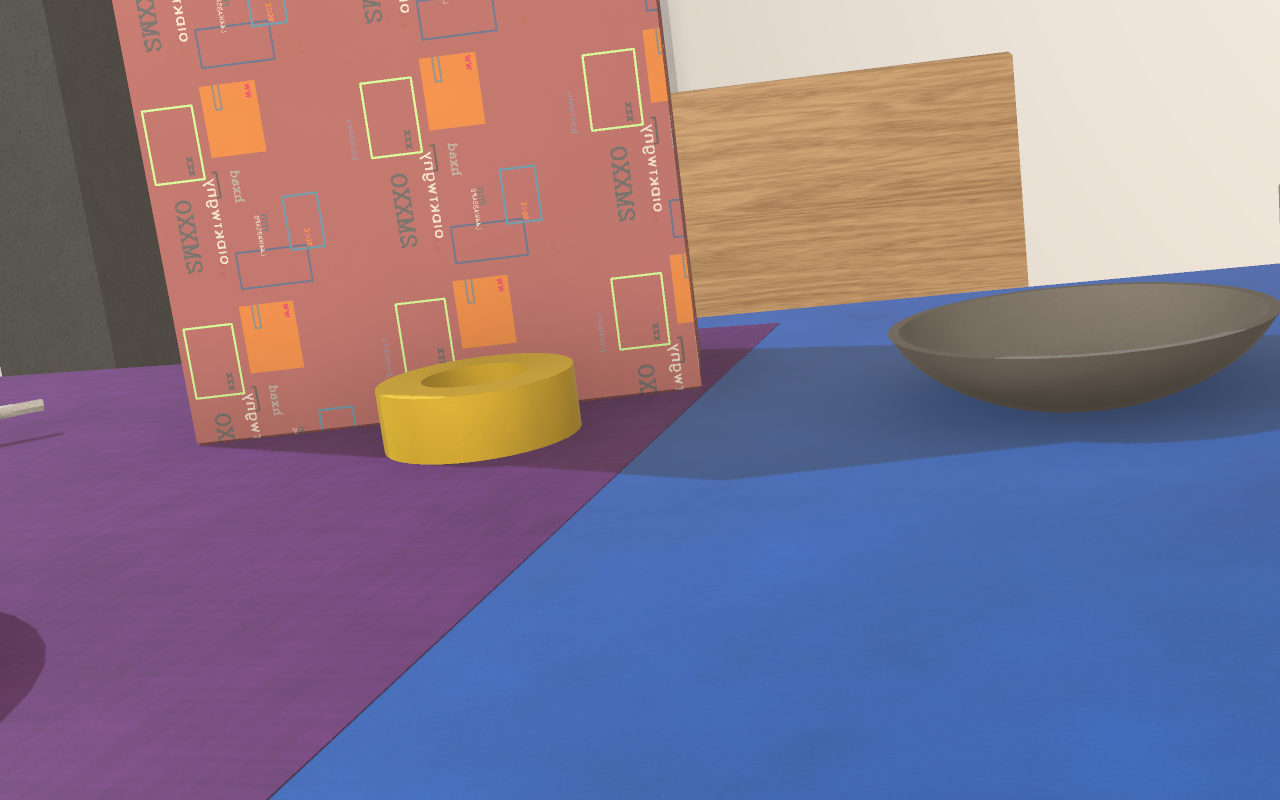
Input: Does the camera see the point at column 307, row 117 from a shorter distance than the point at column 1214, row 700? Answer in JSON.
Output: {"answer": false}
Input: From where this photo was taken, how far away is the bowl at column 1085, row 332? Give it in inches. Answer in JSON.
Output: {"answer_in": 18}
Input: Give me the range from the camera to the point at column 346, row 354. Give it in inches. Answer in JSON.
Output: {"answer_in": 19}
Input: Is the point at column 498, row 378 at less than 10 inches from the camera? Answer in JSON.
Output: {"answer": false}
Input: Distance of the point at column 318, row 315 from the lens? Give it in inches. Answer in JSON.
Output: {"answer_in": 19}
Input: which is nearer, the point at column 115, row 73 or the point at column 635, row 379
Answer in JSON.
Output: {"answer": "point at column 635, row 379"}
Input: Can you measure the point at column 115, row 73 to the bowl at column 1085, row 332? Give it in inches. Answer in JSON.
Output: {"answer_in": 128}
